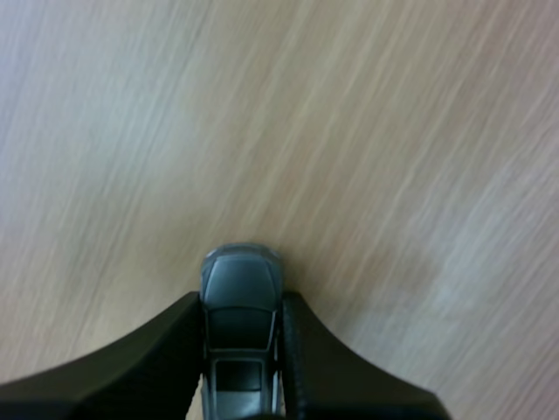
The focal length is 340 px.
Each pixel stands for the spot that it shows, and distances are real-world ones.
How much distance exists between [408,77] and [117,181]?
104 millimetres

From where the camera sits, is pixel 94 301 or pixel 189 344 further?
pixel 94 301

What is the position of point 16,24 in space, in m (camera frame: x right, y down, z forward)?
(-0.088, -0.063, 0.111)

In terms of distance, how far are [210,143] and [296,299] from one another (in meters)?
0.059

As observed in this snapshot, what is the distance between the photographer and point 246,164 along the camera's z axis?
0.377ft

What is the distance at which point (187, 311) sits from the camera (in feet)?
0.321

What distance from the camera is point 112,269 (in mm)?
126

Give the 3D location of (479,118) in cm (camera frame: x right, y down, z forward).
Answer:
(6.3, -3.0, 10.7)

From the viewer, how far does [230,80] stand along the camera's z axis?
11.0 cm

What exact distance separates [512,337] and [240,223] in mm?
105

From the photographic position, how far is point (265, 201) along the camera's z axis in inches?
4.61

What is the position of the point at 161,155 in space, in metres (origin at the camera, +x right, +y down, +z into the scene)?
(-0.041, -0.020, 0.116)

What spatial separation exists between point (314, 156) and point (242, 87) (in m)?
0.033

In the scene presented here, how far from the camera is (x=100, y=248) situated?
12.5 cm

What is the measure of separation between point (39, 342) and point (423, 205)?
0.156m

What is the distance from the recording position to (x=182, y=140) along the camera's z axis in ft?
0.376

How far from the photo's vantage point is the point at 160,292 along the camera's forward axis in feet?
0.415

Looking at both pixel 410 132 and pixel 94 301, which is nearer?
pixel 410 132

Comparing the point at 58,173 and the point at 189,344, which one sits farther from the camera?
the point at 58,173

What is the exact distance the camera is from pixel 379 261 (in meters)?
0.118

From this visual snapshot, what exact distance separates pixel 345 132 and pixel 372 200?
0.024m
